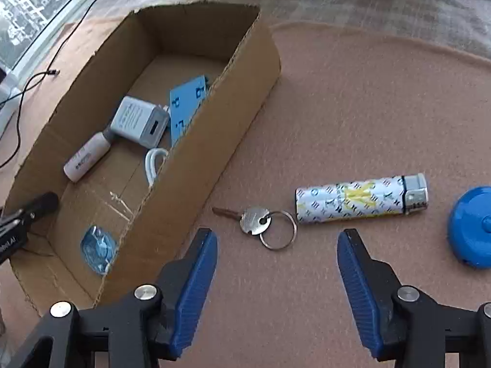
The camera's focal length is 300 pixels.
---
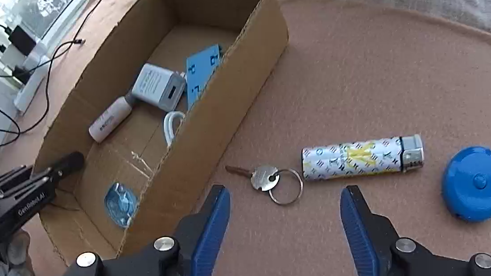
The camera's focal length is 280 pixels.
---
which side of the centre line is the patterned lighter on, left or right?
right
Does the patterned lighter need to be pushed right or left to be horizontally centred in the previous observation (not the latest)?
left
